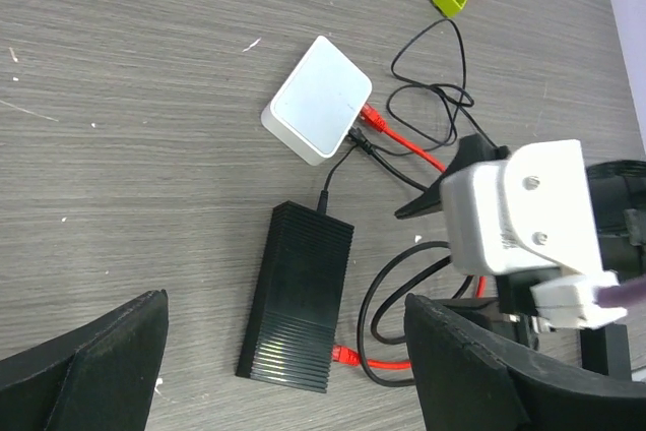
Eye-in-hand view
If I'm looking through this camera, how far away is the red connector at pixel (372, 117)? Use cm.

~42.0 cm

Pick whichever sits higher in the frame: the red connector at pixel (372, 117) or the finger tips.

the red connector at pixel (372, 117)

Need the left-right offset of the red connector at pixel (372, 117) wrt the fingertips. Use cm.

right 7.9 cm

